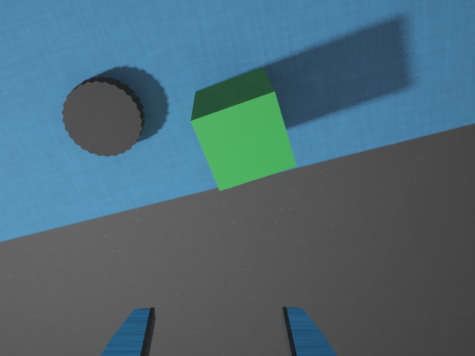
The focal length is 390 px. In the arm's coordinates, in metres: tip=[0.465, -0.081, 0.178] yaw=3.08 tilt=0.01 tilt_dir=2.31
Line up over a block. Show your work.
Block: at (242, 130)
Going straight down, the gripper lands at: (216, 148)
Gap right in the image: about 0.012 m
Gap up in the image: about 0.011 m
Image right, in the arm's axes = (cos(yaw), sin(yaw)) = (cos(3.08), sin(3.08)) = (-0.998, 0.062)
Image up, in the arm's axes = (-sin(yaw), cos(yaw)) = (-0.062, -0.998)
Move = gap right * image right + gap up * image up = 0.012 * (-0.998, 0.062) + 0.011 * (-0.062, -0.998) = (-0.013, -0.010) m
Goal = tip + move = (0.465, -0.081) + (-0.013, -0.010) = (0.452, -0.091) m
Distance to move = sqrt((-0.013)^2 + (-0.010)^2) = 0.016 m
Lined up already (within 0.02 m)? 0.016 < 0.02, so yes
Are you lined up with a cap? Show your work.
Cap: at (103, 116)
Going straight down, the gripper lands at: (216, 148)
Gap right in the image: about -0.069 m
Gap up in the image: about 0.004 m
Image right, in the arm's axes = (cos(yaw), sin(yaw)) = (cos(3.08), sin(3.08)) = (-0.998, 0.062)
Image up, in the arm's axes = (-sin(yaw), cos(yaw)) = (-0.062, -0.998)
Move = gap right * image right + gap up * image up = -0.069 * (-0.998, 0.062) + 0.004 * (-0.062, -0.998) = (0.069, -0.008) m
Goal = tip + move = (0.465, -0.081) + (0.069, -0.008) = (0.534, -0.089) m
Distance to move = sqrt(0.069^2 + (-0.008)^2) = 0.069 m
Lined up (within 0.02 m)? 0.069 >= 0.02, so no
